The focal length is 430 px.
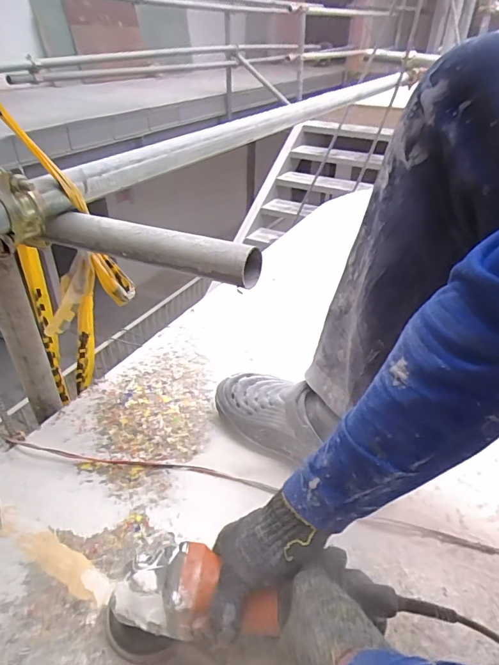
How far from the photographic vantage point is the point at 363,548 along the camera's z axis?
21.30 inches

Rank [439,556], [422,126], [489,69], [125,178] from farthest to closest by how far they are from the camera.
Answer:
1. [125,178]
2. [439,556]
3. [422,126]
4. [489,69]

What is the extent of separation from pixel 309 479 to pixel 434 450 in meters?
0.109

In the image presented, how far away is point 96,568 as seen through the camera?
1.679 feet

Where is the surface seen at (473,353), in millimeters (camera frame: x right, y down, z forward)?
(154, 14, 298)

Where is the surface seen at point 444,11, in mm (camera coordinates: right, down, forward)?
(889, -1465, 1980)

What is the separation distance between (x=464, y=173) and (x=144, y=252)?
33.9 centimetres

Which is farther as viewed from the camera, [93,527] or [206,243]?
[93,527]

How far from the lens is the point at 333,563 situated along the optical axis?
0.419 meters

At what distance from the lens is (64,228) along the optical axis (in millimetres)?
551

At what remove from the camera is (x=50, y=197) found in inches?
20.95

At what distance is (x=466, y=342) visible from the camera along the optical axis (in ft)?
0.992

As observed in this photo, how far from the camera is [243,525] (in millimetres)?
416

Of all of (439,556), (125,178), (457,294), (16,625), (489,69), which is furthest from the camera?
(125,178)

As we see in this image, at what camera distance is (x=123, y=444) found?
667mm

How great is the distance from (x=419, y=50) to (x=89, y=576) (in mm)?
2339

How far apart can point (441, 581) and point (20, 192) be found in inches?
26.05

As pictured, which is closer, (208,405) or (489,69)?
(489,69)

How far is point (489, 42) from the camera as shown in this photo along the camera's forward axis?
354 mm

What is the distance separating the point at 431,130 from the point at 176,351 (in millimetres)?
613

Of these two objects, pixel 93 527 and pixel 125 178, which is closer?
pixel 93 527

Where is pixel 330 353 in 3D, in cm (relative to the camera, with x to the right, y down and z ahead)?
(10.5, 2.8, 56.2)

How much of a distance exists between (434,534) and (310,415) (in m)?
0.219
